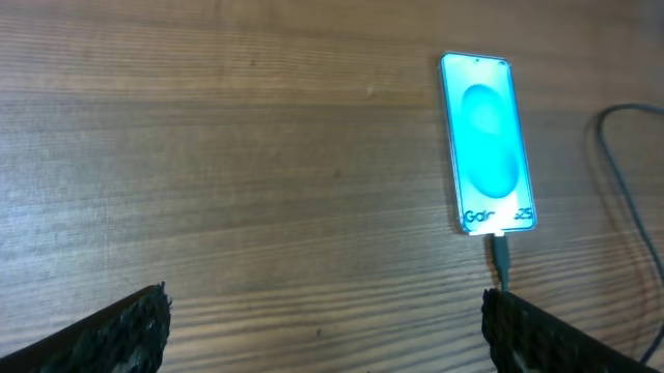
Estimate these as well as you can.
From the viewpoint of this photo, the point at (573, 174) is 0.30 m away.
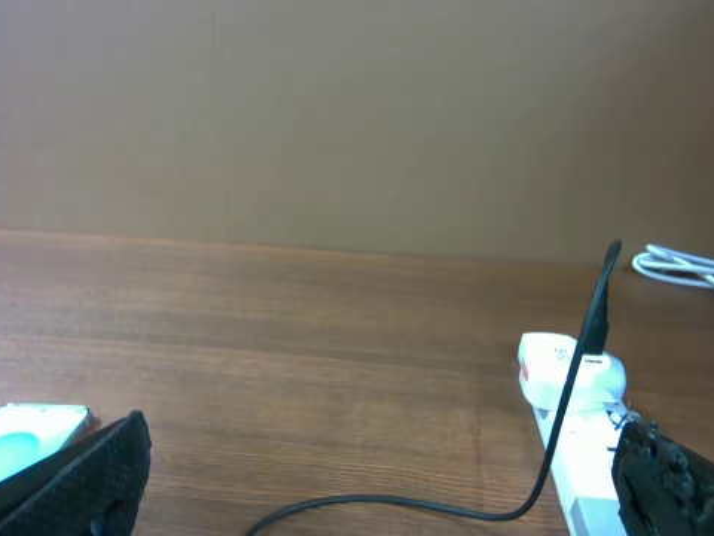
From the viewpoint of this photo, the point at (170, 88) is 0.58 m away.
